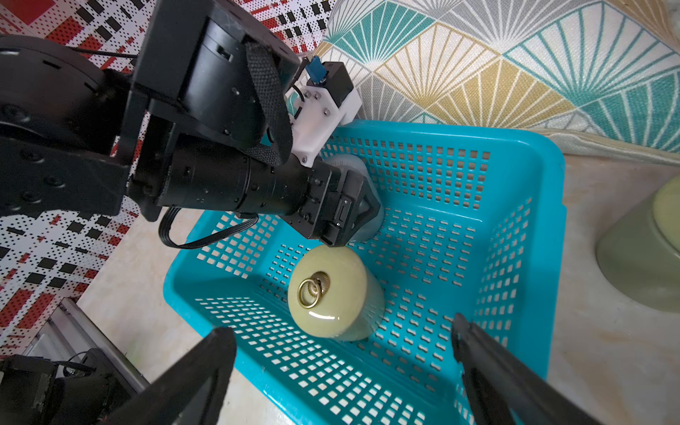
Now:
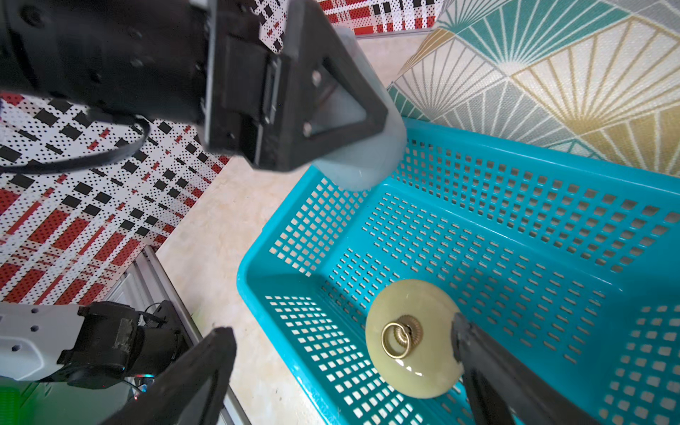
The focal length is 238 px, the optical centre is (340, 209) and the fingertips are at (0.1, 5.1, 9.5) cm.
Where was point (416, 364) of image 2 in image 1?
[327, 309]
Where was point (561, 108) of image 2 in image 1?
[409, 91]
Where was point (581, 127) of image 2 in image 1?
[424, 102]
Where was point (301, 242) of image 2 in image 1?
[232, 244]
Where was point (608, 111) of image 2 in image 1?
[436, 88]
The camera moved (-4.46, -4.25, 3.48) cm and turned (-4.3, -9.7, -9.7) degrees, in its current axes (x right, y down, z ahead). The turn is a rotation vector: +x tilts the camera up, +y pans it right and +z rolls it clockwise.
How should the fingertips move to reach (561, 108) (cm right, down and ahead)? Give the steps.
In image 1: (409, 91)
Lens distortion: small
Corrected for the turn = (409, 91) rotated by (4.3, 9.7, 9.7) degrees = (483, 76)
Shift in x = 483 - 561 = -78 px
Pixels from centre = 483 - 340 = 143 px
Depth = (focal length * move right - pixels from centre * move ahead) / shift = (238 * (-4.46) - 143 * 3.48) / (-78) = (-1061.48 - 497.64) / (-78) = -1559.12 / (-78) = 20.0 cm
Right of the camera ~ 18.6 cm
Down from the camera ~ -8.0 cm
From the fingertips = (right, down, depth) - fingertips = (18.6, -8.0, 20.0) - (0.1, 5.1, 9.5) = (18.5, -13.1, 10.5) cm
Would the fingertips close on that exact spot? no
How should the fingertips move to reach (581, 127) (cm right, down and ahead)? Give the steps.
In image 1: (424, 102)
Lens distortion: small
Corrected for the turn = (424, 102) rotated by (4.3, 9.7, 9.7) degrees = (498, 91)
Shift in x = 498 - 581 = -83 px
Pixels from centre = 498 - 340 = 158 px
Depth = (focal length * move right - pixels from centre * move ahead) / shift = (238 * (-4.46) - 158 * 3.48) / (-83) = (-1061.48 - 549.84) / (-83) = -1611.32 / (-83) = 19.4 cm
Right of the camera ~ 19.7 cm
Down from the camera ~ -6.3 cm
From the fingertips = (right, down, depth) - fingertips = (19.7, -6.3, 19.4) - (0.1, 5.1, 9.5) = (19.6, -11.4, 9.9) cm
Would the fingertips close on that exact spot? no
